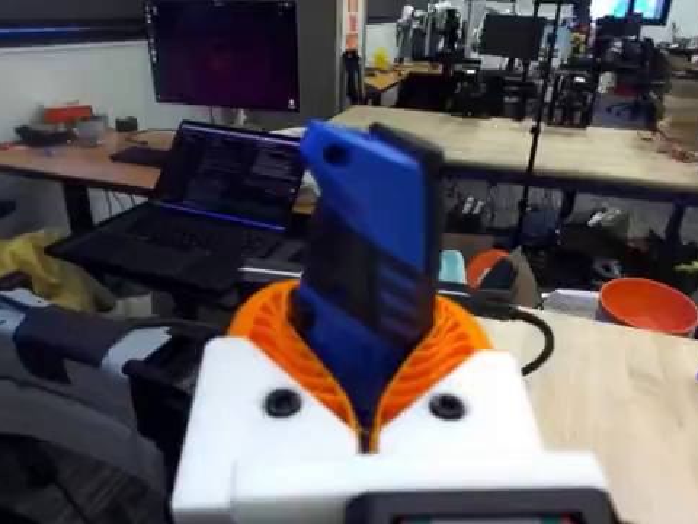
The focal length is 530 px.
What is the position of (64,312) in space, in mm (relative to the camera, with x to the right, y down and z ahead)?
(-222, 39, 417)

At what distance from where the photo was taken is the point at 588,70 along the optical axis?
2.430 m

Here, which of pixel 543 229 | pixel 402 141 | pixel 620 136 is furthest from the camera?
pixel 543 229

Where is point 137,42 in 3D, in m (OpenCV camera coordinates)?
(-0.868, -0.900, 2.175)

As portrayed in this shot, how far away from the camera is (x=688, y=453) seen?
584 mm

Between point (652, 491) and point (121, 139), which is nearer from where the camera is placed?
point (652, 491)

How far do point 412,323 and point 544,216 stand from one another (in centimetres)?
270.6

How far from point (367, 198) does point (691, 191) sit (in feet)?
6.272

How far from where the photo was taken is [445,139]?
2019 mm

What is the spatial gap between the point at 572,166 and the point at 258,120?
1.247 metres

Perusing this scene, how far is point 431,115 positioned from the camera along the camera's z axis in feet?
7.829

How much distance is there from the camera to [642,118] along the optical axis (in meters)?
4.449

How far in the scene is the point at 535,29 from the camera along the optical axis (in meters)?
3.670

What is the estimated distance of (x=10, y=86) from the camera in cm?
174.5

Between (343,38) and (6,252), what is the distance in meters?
2.038

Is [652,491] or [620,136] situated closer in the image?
[652,491]

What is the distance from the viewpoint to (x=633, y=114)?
15.009 ft

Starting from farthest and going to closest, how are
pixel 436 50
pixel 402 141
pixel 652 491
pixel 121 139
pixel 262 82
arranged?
pixel 436 50
pixel 121 139
pixel 262 82
pixel 652 491
pixel 402 141

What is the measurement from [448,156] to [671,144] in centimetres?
89.6

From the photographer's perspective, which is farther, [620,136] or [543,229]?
[543,229]

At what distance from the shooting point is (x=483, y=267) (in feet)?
3.338

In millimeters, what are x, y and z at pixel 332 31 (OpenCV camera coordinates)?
(-84, -1171, 2681)

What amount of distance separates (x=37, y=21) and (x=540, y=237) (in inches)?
83.92
